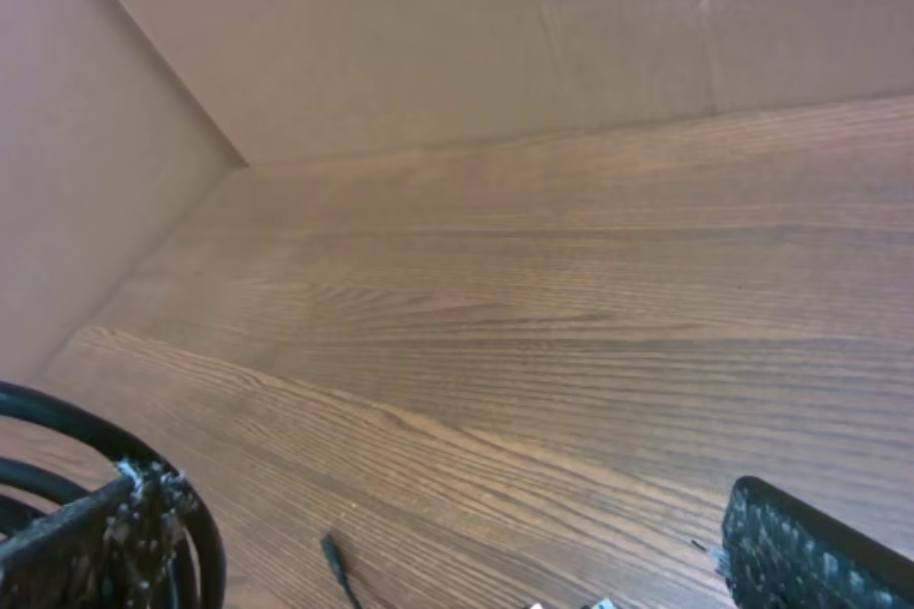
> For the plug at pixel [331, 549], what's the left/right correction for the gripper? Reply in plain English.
Roughly 3.7 inches to the left.
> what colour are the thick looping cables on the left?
black
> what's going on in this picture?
a gripper with two dark, worn fingers is over a brown wood-grain surface, with some black cables on the left, a thin black connector near the bottom and plain walls behind.
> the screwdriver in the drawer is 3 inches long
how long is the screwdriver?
3 inches
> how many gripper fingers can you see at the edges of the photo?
two
